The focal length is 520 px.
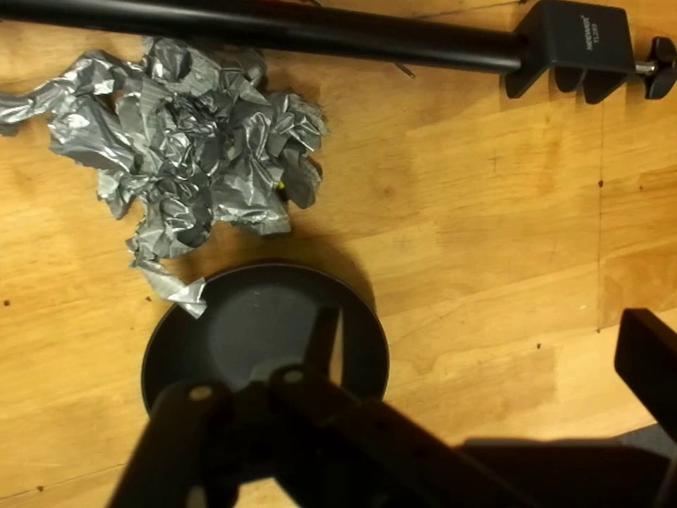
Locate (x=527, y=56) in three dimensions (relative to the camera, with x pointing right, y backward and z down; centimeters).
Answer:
(12.8, -34.2, -13.4)

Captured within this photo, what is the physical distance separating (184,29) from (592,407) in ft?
1.689

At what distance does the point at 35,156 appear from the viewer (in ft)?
1.176

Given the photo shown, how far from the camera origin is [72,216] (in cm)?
37.6

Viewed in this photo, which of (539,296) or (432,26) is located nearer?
(432,26)

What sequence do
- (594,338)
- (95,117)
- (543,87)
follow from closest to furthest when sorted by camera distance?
(95,117) < (543,87) < (594,338)

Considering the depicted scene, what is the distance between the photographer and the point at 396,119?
1.267 ft

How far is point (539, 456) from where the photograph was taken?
0.295 ft

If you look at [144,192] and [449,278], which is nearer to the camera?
[144,192]

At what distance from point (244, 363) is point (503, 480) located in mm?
368

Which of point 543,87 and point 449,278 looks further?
point 449,278

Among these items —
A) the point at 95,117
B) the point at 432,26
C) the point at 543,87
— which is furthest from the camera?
the point at 543,87

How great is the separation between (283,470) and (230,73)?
273mm

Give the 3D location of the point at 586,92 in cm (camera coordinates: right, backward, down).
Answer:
(18.6, -37.4, -12.2)

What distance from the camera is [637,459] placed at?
8.8cm

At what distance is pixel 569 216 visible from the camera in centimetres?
44.0

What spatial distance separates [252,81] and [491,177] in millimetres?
203

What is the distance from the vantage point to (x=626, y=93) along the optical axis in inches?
15.98

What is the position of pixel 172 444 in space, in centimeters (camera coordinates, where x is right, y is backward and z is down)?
(-2.9, -9.5, 3.4)

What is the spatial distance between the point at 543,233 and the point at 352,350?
0.642 ft

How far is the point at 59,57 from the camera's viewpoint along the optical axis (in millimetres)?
339

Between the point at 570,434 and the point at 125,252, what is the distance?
0.474 meters

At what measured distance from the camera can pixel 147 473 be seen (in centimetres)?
8.9
